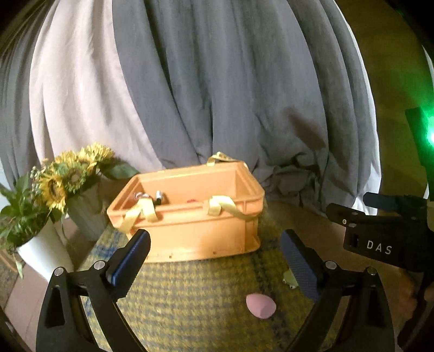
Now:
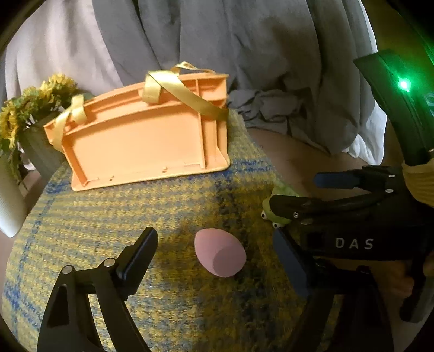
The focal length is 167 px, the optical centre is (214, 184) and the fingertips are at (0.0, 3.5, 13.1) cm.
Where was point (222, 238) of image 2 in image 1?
[264, 299]
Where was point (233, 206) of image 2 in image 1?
[265, 276]
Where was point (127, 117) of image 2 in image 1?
[191, 222]
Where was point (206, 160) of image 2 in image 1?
[245, 245]
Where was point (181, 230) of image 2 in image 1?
[234, 294]
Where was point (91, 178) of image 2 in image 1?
[151, 254]
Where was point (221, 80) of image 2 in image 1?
[260, 198]
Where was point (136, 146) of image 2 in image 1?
[195, 237]
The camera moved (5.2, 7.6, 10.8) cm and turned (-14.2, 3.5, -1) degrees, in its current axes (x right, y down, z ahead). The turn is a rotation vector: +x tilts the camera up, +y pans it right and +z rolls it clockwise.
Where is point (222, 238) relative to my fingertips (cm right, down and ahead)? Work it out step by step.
Match in image 1: (264, 299)
Lens distortion: too large to triangulate
Depth by eye ~ 13.1 cm
Right of the camera ~ 0.7 cm
Down from the camera ~ 4.4 cm
Offset = (right, down, depth) - fingertips = (0.7, 4.4, 13.1) - (0.0, 3.5, 13.1) = (0.7, 0.9, 0.0) cm
Between the fingers? yes
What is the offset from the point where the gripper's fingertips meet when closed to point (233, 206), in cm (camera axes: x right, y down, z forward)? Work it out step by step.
Match in image 1: (265, 276)
Lens distortion: too large to triangulate
Depth by eye ~ 19.9 cm
Right of the camera = (x - centre x) * depth / focal length = (233 - 214) * 19.9 / 167 = 2.3 cm
Down from the camera = (y - centre y) * depth / focal length = (206 - 184) * 19.9 / 167 = 2.6 cm
Offset = (right, down, depth) - fingertips = (2.3, 2.6, 19.9) - (0.0, 3.5, 13.1) = (2.3, -0.9, 6.8) cm
Between the fingers? no
